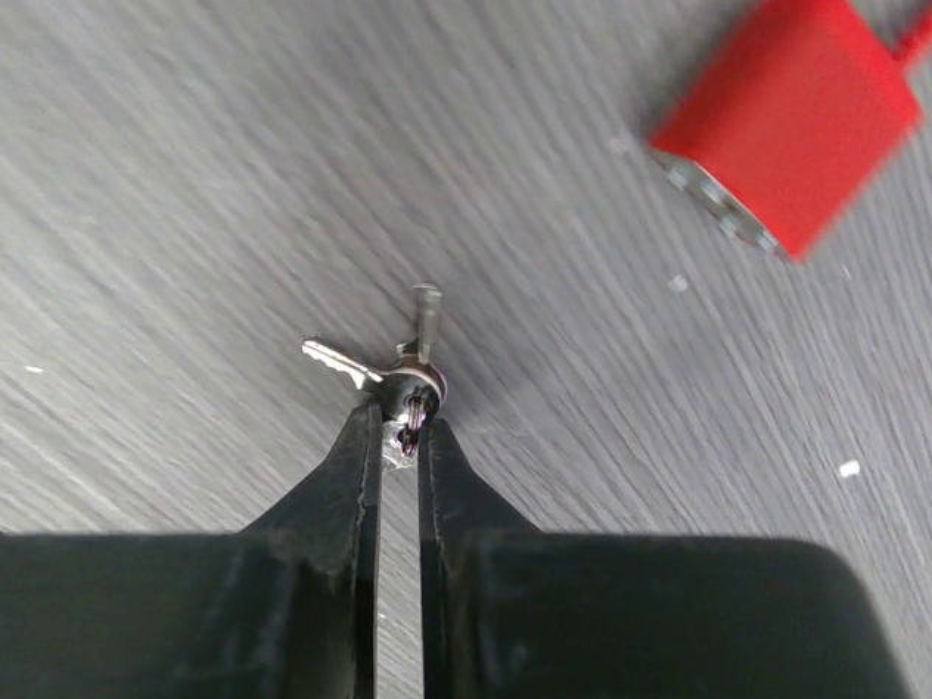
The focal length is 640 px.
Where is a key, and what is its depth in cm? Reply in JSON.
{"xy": [314, 347], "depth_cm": 13.9}
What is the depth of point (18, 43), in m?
0.11
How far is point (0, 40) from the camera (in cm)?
10.6
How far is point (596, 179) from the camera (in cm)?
12.4
